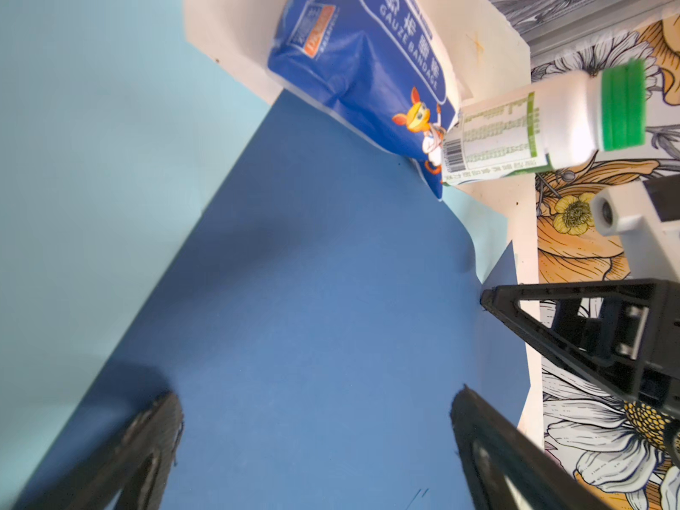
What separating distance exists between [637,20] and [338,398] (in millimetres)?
552

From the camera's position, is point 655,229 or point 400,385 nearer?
point 400,385

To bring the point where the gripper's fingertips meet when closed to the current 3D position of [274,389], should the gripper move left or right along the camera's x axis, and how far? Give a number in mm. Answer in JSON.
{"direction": "left", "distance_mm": 22}

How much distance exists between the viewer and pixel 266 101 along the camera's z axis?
0.116 metres

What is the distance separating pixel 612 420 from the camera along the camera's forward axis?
0.487m

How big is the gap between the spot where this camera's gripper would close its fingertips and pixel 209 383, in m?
0.042

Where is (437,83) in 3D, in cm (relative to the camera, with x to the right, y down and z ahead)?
(4.9, -8.2, 14.7)

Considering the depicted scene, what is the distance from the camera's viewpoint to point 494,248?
31.5 cm

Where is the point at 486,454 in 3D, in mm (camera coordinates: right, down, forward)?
(41, 52, 84)

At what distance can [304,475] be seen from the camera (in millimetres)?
135

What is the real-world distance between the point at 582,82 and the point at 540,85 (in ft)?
0.058

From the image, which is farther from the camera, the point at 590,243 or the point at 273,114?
the point at 590,243

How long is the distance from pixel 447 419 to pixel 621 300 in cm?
14.1

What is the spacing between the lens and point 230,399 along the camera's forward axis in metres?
0.109

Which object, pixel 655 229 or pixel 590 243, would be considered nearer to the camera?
pixel 655 229

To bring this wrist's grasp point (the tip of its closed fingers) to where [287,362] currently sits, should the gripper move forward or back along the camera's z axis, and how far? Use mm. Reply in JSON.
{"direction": "forward", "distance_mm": 31}

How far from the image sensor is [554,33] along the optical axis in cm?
41.2

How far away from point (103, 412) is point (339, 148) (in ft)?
0.442

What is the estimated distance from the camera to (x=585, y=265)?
0.468m

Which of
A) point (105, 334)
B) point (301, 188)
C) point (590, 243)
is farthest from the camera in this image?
point (590, 243)

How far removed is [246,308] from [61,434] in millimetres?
60

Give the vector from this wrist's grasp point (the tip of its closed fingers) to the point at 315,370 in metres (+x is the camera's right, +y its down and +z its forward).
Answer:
(-0.006, 0.004, 0.042)

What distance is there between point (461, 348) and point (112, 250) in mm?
258

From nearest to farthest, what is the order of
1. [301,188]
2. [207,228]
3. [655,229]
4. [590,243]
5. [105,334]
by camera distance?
[105,334] → [207,228] → [301,188] → [655,229] → [590,243]

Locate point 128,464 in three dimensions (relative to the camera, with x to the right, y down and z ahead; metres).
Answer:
(-0.053, 0.049, 0.069)

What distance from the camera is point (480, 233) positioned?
11.23 inches

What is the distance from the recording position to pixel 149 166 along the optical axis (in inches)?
3.42
